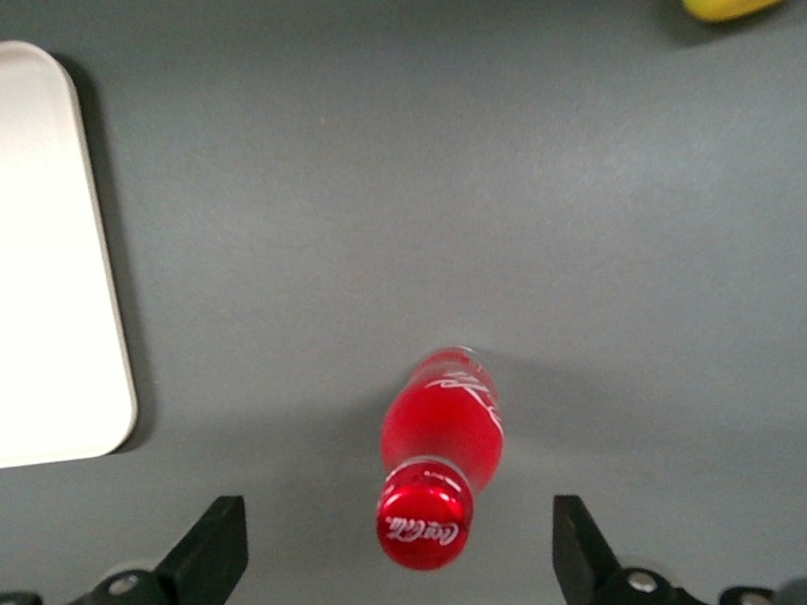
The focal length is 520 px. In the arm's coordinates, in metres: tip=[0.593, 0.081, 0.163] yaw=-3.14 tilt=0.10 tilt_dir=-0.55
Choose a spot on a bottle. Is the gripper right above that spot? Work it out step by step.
Bottle: at (442, 441)
Going straight down, the gripper lands at: (393, 505)
Gap right in the picture ~ 0.014 m
Gap up in the picture ~ 0.013 m
Picture right, in the arm's axes = (cos(yaw), sin(yaw)) = (cos(-3.14), sin(-3.14)) = (-1.000, -0.002)
Picture up, in the arm's axes = (-sin(yaw), cos(yaw)) = (0.002, -1.000)
Move = gap right * picture right + gap up * picture up = 0.014 * (-1.000, -0.002) + 0.013 * (0.002, -1.000) = (-0.014, -0.013) m
New position = tip + move = (0.593, 0.081) + (-0.014, -0.013) = (0.579, 0.068) m
Distance to move = sqrt((-0.014)**2 + (-0.013)**2) = 0.019 m
Lined up (within 0.02 m)? 0.019 < 0.02, so yes
